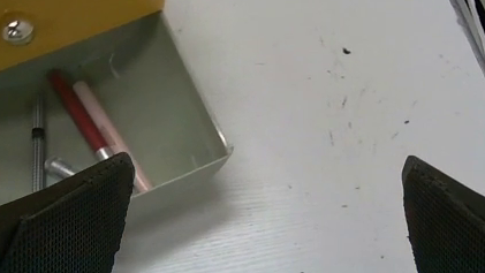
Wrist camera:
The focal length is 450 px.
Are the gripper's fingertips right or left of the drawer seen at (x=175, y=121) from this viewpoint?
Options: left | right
right
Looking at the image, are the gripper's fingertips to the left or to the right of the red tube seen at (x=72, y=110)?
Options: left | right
right
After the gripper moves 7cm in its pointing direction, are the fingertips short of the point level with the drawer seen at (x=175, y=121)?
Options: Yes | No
Yes
